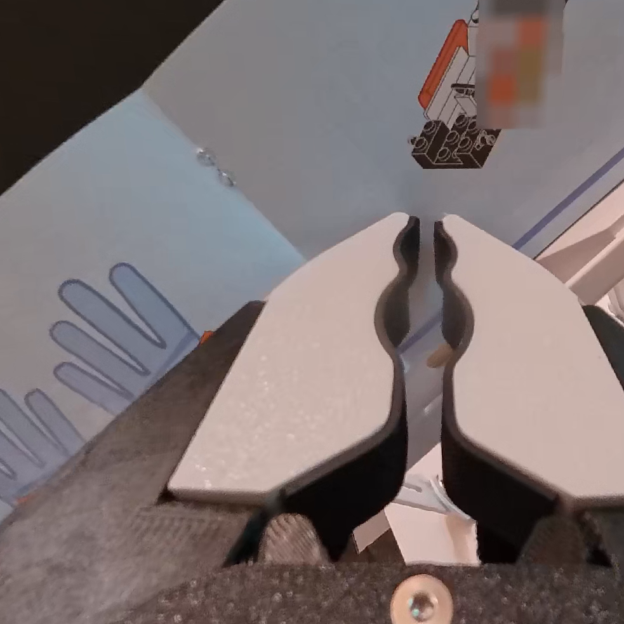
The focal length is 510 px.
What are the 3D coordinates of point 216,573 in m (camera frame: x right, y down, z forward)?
(-0.008, 0.026, 0.059)

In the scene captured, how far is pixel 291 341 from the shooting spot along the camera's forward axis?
0.090 meters

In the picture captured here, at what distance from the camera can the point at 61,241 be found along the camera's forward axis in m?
0.139

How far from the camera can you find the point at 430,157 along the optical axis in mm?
130

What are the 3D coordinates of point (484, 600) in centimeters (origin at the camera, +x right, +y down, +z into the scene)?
(1.7, 2.8, 5.0)

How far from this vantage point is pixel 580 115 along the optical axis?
0.124 m

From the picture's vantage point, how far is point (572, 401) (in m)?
0.070

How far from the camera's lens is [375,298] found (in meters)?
0.096

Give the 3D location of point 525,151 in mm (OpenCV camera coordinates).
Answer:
(60, -45, 128)

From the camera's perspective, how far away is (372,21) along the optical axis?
0.397 feet

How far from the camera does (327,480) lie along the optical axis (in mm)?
69

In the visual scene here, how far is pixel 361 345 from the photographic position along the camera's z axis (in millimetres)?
86
